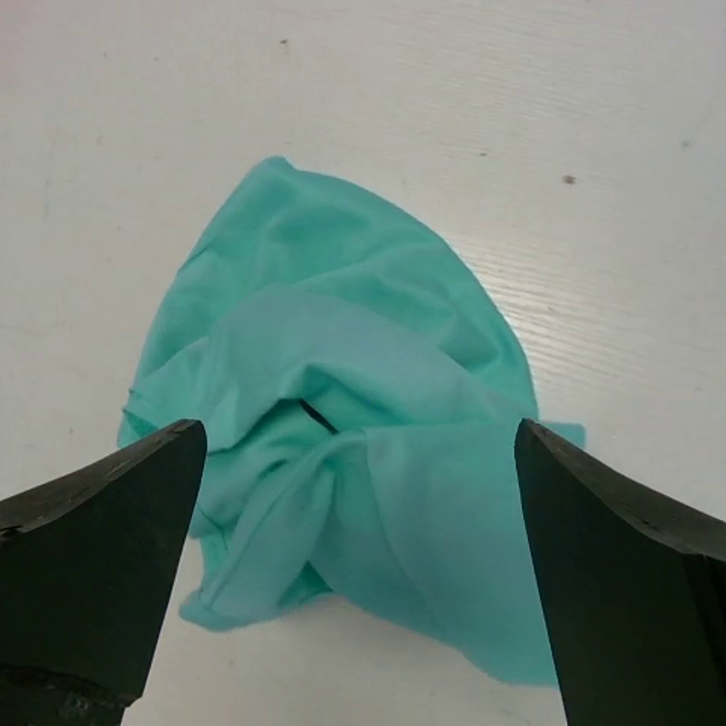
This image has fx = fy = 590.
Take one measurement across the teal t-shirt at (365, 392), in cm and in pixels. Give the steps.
True size ≈ 23.1 cm
Edges: (331, 594), (398, 208)
Size in the image = √((398 − 331)² + (594 − 208)²) = 392 px
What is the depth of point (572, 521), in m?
0.11
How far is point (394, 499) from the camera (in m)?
0.28
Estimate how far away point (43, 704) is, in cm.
8.2
